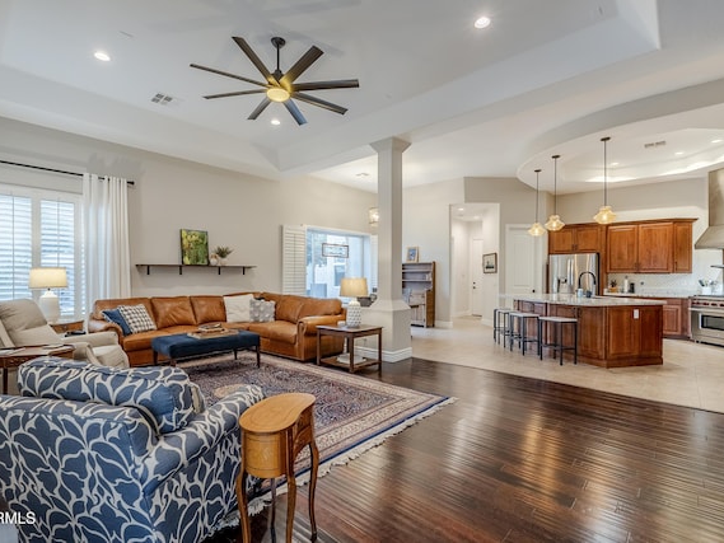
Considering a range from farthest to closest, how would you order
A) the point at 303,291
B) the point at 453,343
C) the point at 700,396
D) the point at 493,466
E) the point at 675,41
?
the point at 303,291 → the point at 453,343 → the point at 700,396 → the point at 675,41 → the point at 493,466

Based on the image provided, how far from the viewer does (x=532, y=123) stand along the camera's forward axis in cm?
561

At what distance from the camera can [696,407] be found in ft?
11.7

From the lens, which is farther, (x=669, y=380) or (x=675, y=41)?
(x=669, y=380)

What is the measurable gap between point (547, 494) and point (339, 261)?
7529mm

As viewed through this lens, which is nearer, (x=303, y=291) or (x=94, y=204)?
(x=94, y=204)

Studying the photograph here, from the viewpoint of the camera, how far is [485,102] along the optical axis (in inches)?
163

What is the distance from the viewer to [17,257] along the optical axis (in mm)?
4588

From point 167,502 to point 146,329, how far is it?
423 centimetres

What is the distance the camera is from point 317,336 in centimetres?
512

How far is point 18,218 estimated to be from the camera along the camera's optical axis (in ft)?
15.2

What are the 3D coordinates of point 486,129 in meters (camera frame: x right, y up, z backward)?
(1.92, 2.20, -5.76)

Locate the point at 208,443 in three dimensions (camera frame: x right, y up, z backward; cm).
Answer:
(-64, -72, -152)

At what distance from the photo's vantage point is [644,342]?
527 centimetres

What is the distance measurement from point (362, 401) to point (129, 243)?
4.39 metres

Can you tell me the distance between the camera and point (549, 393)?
12.9 ft

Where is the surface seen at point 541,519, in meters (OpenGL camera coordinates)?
(0.92, -1.28, -1.92)

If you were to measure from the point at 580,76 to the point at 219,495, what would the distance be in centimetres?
444

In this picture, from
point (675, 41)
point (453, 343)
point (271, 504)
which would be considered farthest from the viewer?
point (453, 343)

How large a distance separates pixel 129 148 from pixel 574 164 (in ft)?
26.4

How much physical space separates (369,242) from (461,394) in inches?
252

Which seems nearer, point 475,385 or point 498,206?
point 475,385

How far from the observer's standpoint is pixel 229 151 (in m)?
6.01
